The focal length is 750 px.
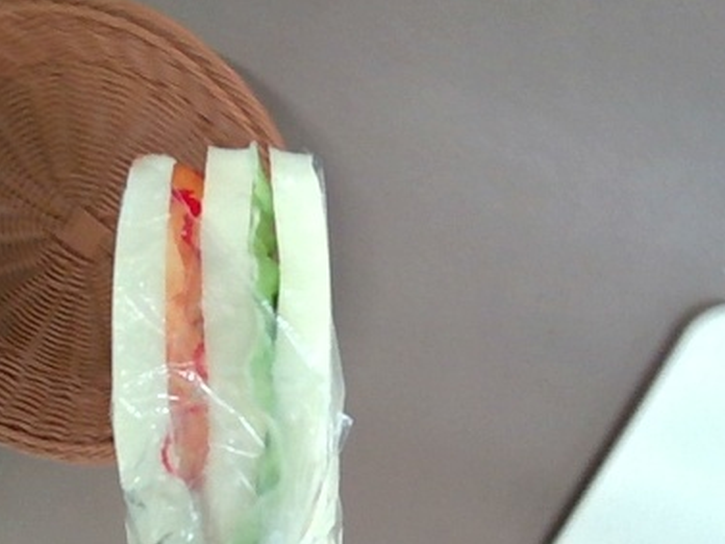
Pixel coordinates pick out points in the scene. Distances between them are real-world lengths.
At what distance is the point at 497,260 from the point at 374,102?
133mm

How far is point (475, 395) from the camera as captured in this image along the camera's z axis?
535 mm

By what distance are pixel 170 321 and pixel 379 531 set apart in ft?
1.522

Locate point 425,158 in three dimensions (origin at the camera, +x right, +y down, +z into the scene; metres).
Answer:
(0.041, -0.073, 0.503)

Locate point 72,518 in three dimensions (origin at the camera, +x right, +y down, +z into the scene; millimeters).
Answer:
(-226, 191, 554)

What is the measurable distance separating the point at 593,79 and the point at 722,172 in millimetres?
106

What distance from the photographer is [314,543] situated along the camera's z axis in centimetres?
14.0

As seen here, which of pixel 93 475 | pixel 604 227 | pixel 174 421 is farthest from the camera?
pixel 93 475

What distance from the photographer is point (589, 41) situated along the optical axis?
0.490 m

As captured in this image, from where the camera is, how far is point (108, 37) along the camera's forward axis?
0.447 m

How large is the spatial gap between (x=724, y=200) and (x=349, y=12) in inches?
10.82

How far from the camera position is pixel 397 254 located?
515mm

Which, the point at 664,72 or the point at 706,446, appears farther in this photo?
the point at 706,446

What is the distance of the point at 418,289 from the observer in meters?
0.520

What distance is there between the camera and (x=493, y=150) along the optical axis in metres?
0.503

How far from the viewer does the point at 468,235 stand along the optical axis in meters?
0.513

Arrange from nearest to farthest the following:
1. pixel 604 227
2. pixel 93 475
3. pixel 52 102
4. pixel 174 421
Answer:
pixel 174 421, pixel 52 102, pixel 604 227, pixel 93 475

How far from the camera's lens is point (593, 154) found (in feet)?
1.651

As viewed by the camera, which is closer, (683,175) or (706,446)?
(683,175)

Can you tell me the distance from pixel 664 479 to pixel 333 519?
47.1 cm

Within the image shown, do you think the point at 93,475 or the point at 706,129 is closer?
the point at 706,129

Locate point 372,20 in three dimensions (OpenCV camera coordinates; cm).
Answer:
(0.5, -15.7, 48.7)

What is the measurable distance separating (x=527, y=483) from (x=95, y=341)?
1.084 feet
